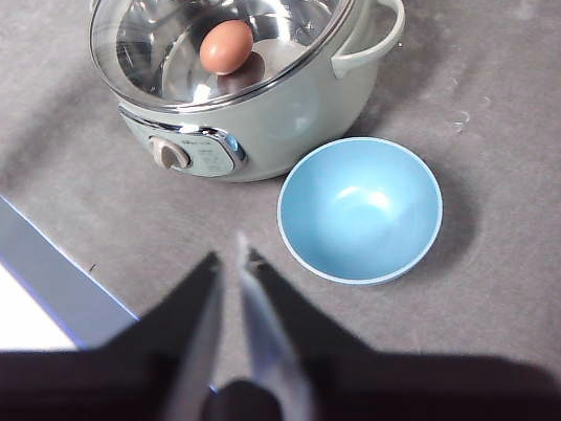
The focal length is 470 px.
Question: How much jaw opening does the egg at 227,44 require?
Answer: Just about 5.8 cm.

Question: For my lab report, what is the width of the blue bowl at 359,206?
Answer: Around 11.9 cm, I'd say.

